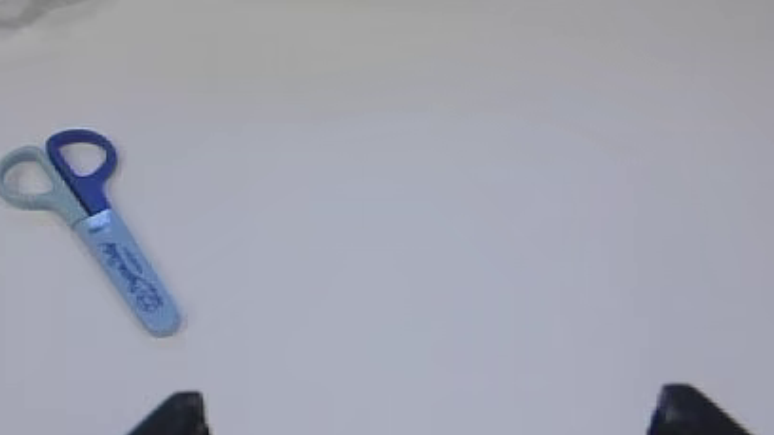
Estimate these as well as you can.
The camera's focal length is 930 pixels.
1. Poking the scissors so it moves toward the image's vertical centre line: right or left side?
left
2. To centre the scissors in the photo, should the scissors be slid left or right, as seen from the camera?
right
